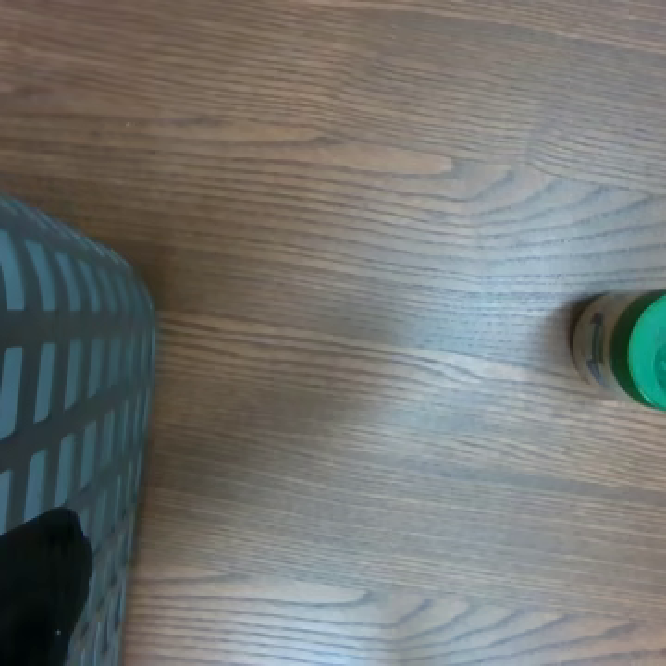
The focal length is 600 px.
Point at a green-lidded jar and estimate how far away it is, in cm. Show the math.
Location: (661, 343)
Edges: (655, 407), (664, 291)
Size in pixels = √((664 − 655)² + (407 − 291)²) = 116 px
Real size ≈ 6.0 cm
Distance from the camera = focal length × real size / size in pixels = 600 × 6.0 / 116 = 31.0 cm
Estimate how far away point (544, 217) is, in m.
0.386
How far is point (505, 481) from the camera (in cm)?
39.4
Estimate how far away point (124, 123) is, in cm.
36.9
